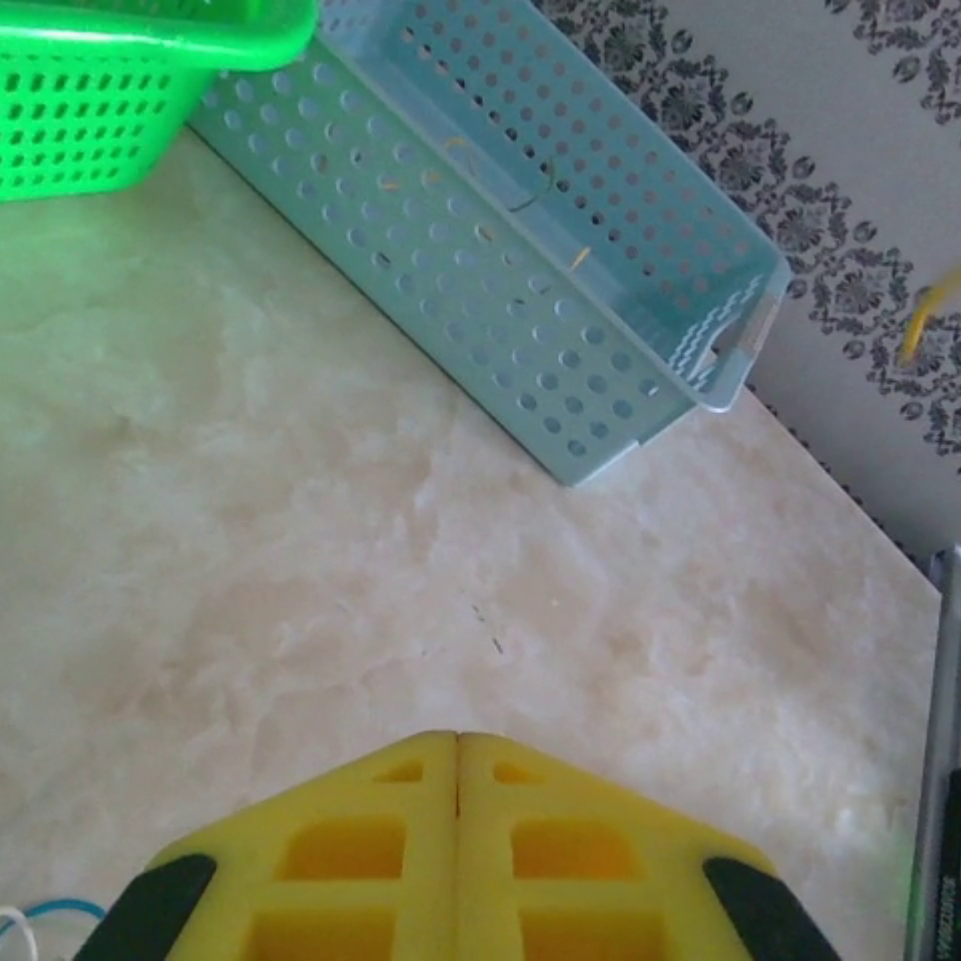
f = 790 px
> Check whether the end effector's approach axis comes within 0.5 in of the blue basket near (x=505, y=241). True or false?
false
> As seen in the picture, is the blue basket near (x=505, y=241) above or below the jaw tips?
above
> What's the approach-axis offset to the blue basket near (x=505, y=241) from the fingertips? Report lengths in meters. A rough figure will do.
~0.25 m
